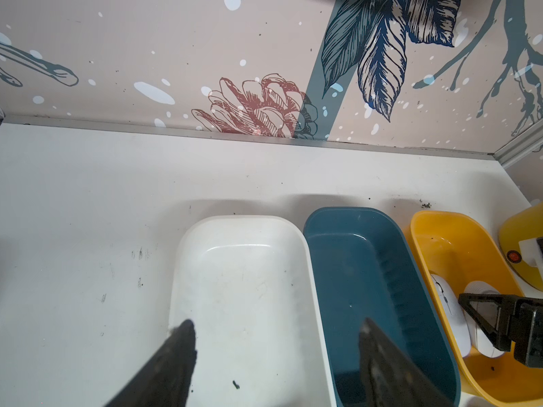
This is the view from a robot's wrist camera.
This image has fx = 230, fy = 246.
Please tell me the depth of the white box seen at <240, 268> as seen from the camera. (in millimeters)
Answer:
Somewhere near 335 millimeters.
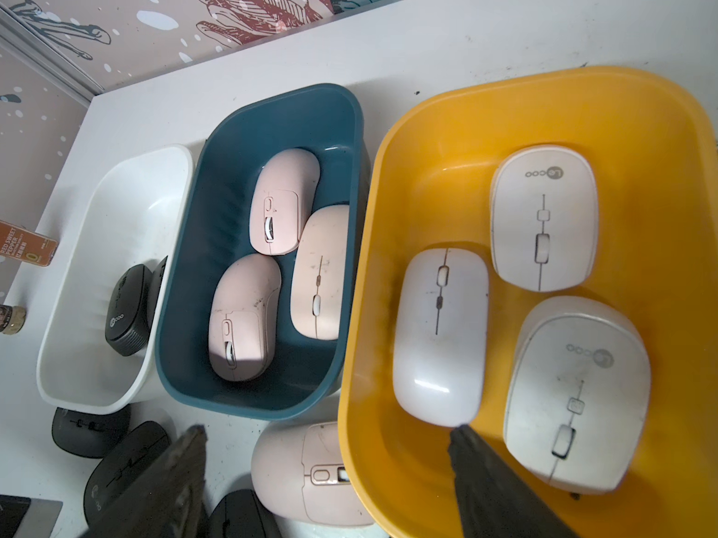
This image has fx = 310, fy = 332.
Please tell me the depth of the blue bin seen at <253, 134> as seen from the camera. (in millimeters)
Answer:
Somewhere near 295 millimeters.
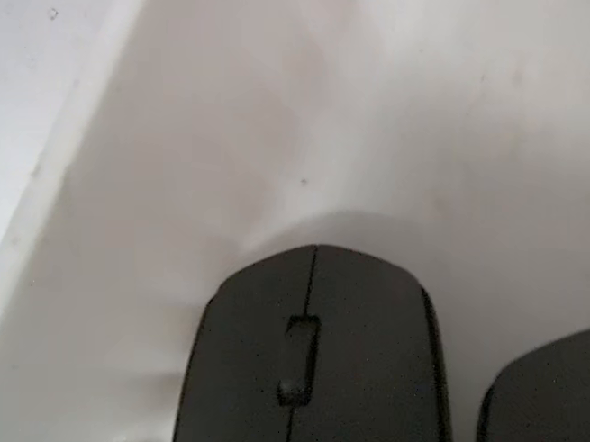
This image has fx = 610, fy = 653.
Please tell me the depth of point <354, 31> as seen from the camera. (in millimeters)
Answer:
Somewhere near 146 millimeters.
